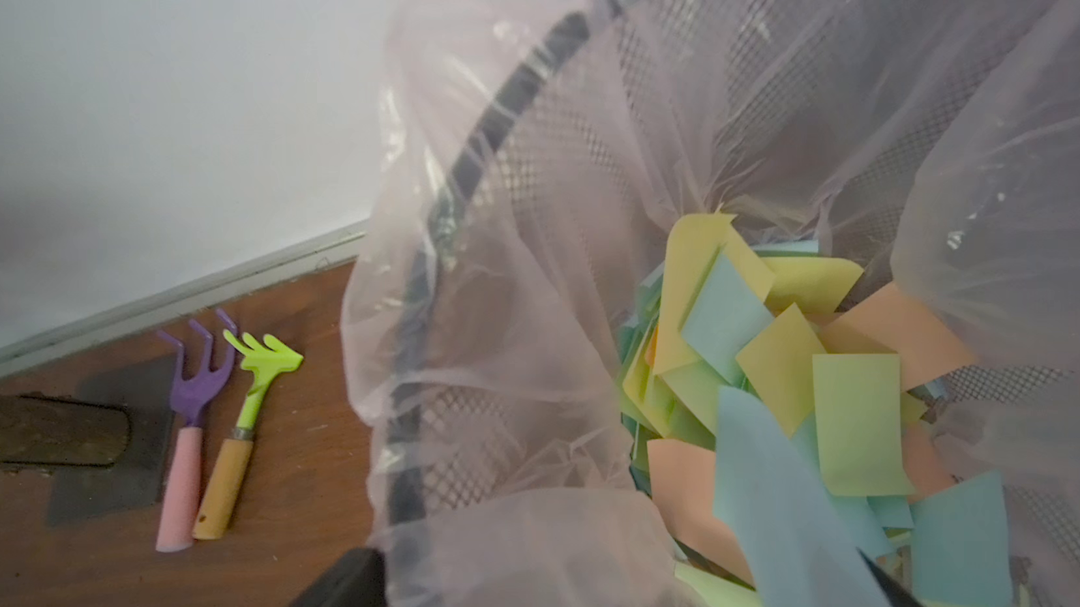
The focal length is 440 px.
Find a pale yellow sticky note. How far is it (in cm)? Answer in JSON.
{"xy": [773, 362], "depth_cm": 24.4}
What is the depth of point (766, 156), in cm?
20.5
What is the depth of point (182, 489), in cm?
41.6
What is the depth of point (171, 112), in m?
0.33
